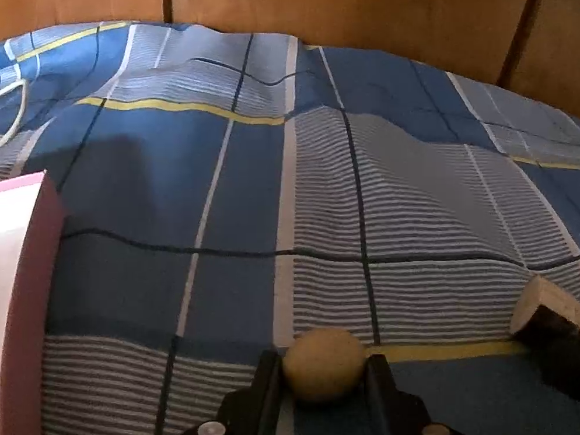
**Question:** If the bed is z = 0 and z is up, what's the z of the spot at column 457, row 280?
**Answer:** about 0 mm

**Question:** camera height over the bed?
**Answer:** about 122 mm

